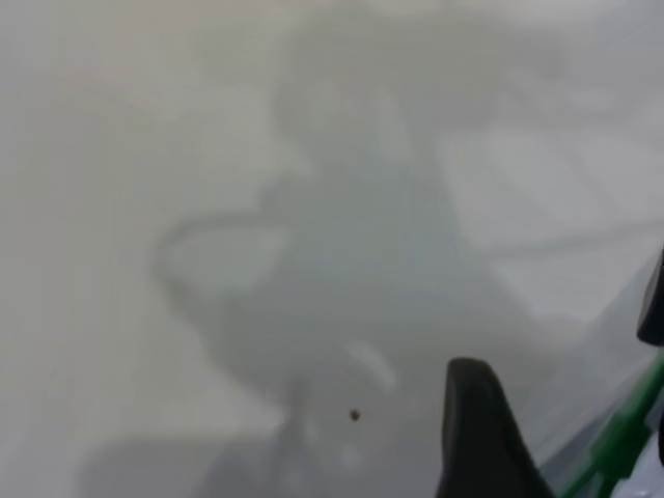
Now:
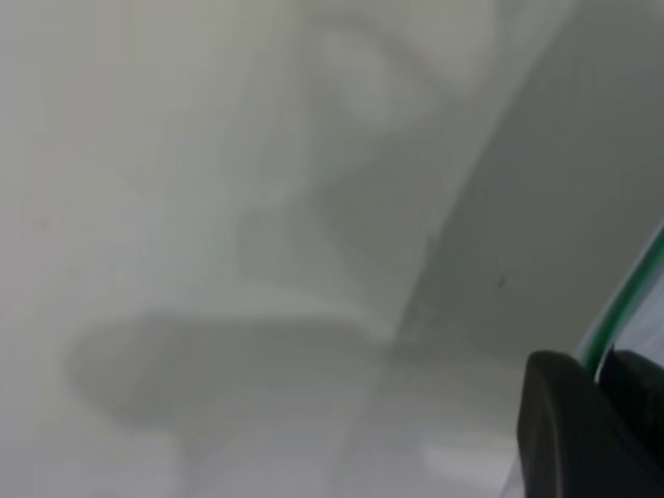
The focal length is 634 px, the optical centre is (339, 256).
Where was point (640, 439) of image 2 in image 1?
on the gripper
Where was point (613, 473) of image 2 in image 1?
on the gripper
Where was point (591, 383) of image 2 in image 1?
on the gripper
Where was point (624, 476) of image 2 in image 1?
on the gripper
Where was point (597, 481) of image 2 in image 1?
on the gripper
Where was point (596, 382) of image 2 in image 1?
on the gripper
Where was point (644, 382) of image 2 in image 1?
on the gripper
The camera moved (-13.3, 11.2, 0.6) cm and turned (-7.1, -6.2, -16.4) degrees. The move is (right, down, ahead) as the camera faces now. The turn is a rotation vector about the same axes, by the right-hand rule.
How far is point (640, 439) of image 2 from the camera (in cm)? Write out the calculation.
Match in image 1: it moves with the camera, so can't triangulate
Depth by eye ≈ 9.7 cm
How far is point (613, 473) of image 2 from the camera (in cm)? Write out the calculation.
Match in image 1: it moves with the camera, so can't triangulate
Depth by eye ≈ 8.5 cm
